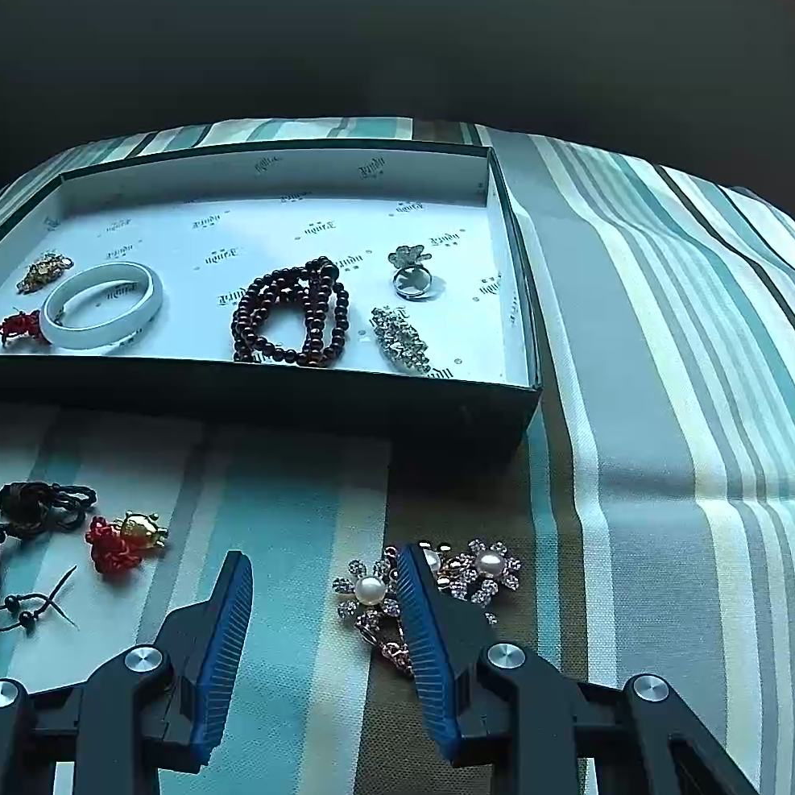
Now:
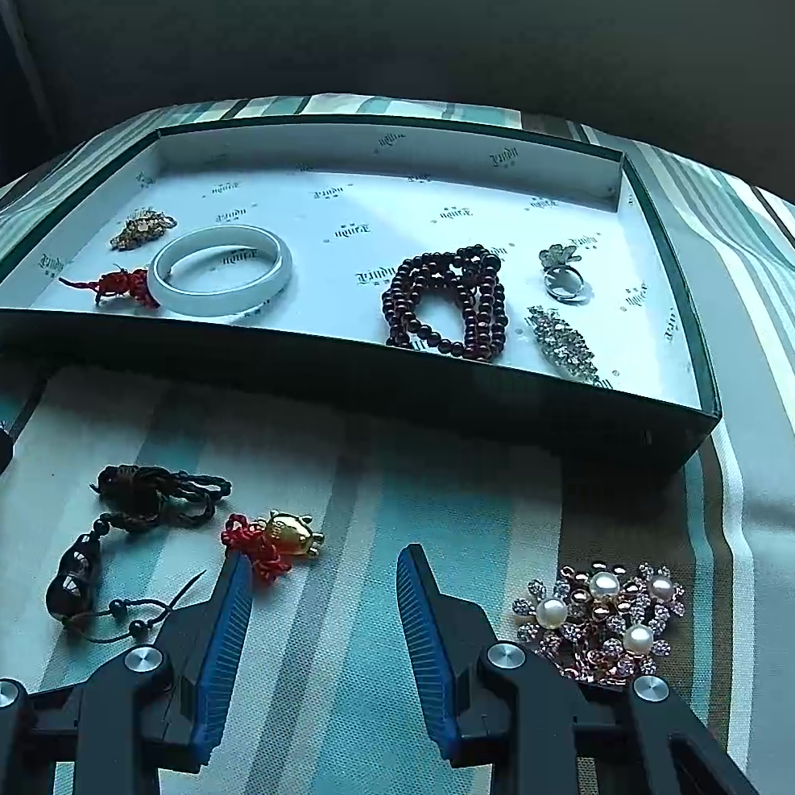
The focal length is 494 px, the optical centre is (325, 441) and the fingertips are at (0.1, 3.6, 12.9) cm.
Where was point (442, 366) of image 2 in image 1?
[277, 374]
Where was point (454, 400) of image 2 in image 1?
[292, 404]
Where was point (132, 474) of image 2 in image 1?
[20, 489]
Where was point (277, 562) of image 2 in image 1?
[126, 555]
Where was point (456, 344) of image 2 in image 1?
[290, 352]
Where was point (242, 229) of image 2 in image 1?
[123, 266]
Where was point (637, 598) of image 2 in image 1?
[461, 573]
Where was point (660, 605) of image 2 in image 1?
[489, 579]
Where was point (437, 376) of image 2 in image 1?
[273, 384]
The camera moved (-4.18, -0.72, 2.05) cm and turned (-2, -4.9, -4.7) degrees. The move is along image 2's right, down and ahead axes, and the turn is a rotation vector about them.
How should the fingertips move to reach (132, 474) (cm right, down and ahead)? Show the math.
Same point in image 1: (20, 489)
Lens distortion: too large to triangulate
Depth ≈ 15.7 cm
Right of the camera ≈ -6.5 cm
Down from the camera ≈ 1.1 cm
From the fingertips = (right, down, depth) − fingertips = (-6.5, 1.1, 15.7) − (0.1, 3.6, 12.9) = (-6.6, -2.5, 2.8) cm
Is that point where the fingertips would close? no
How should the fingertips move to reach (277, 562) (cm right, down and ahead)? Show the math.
Same point in image 1: (126, 555)
Lens distortion: too large to triangulate
Depth ≈ 13.7 cm
Right of the camera = (x − centre x) × depth / focal length = (277 − 325) × 13.7 / 494 = -1.3 cm
Down from the camera = (y − centre y) × depth / focal length = (562 − 441) × 13.7 / 494 = 3.4 cm
From the fingertips = (right, down, depth) − fingertips = (-1.3, 3.4, 13.7) − (0.1, 3.6, 12.9) = (-1.4, -0.2, 0.8) cm
Is that point where the fingertips would close? maybe
